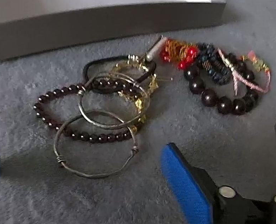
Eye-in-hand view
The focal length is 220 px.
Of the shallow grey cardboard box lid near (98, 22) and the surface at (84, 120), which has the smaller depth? The surface at (84, 120) is closest.
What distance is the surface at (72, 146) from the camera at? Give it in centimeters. Somewhere near 12.7 centimeters.
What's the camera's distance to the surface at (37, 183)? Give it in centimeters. The surface at (37, 183) sits about 10.6 centimeters away.
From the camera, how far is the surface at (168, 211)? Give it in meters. Approximately 0.113 meters.
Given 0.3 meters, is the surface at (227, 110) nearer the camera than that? Yes
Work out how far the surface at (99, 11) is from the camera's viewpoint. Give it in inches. Roughly 6.4 inches.
